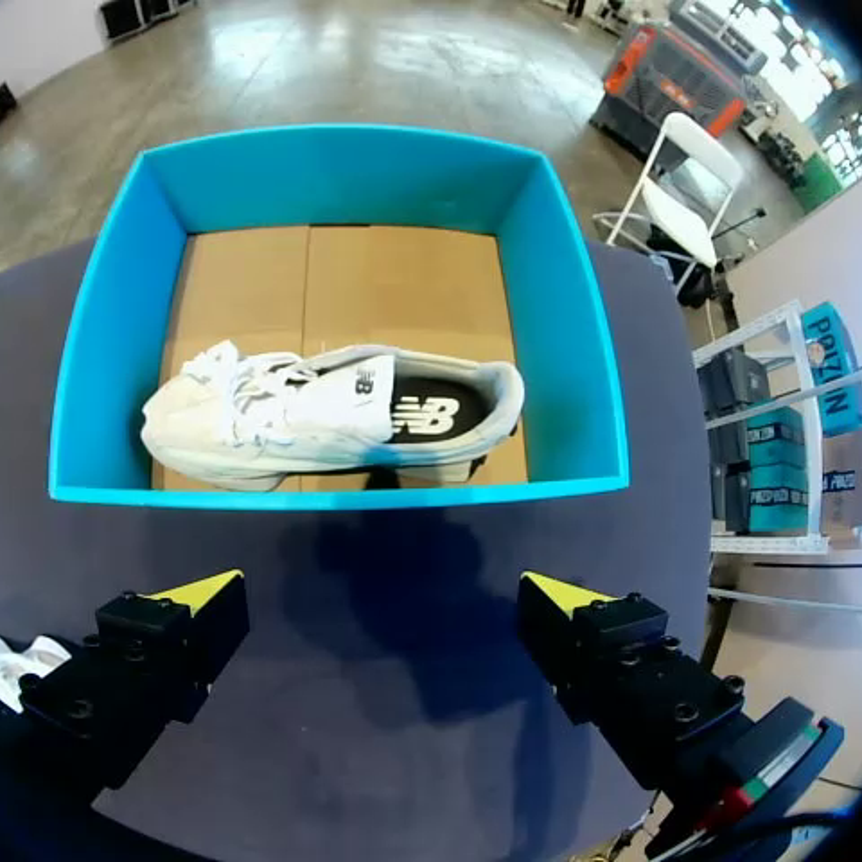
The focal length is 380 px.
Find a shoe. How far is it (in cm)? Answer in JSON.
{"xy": [241, 422], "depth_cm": 23.5}
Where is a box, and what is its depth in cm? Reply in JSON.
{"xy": [297, 175], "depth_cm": 28.1}
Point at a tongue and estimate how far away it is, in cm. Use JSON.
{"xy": [345, 399], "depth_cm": 21.7}
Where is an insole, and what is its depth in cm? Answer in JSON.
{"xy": [433, 412], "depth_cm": 28.8}
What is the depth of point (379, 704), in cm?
29.7
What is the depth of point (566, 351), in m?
0.27
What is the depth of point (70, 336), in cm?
18.2
